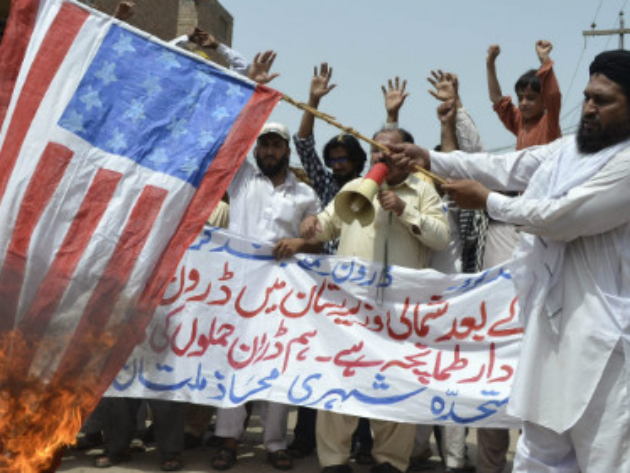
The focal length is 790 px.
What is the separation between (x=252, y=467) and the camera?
5321mm

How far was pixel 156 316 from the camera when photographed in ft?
17.6

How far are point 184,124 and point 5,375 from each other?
48.3 inches

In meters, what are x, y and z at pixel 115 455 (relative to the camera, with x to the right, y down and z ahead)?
(-1.32, 1.45, 5.14)

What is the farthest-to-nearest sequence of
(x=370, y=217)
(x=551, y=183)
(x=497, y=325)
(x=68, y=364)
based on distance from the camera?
(x=497, y=325) > (x=370, y=217) > (x=551, y=183) > (x=68, y=364)

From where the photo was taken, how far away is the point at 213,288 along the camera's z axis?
5.37 m

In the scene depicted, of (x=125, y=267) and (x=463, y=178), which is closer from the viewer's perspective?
(x=125, y=267)

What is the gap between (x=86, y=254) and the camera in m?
2.99

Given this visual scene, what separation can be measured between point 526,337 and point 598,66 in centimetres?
117

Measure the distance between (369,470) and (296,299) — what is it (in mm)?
1291

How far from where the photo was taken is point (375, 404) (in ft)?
16.1

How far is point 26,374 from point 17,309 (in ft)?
0.79

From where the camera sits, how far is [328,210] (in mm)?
5501

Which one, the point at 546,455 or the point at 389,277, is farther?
the point at 389,277

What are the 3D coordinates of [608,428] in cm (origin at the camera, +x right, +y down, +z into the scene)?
(115, 76, 317)

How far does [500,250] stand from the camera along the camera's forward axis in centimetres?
539

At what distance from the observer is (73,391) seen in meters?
2.92

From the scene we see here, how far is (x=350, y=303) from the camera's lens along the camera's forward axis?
17.2ft

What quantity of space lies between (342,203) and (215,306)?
62.0 inches

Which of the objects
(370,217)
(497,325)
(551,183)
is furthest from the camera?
(497,325)

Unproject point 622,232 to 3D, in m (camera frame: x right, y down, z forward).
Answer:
(1.23, -0.02, 3.27)

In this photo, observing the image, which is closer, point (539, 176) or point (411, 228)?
point (539, 176)

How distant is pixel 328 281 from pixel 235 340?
74 cm
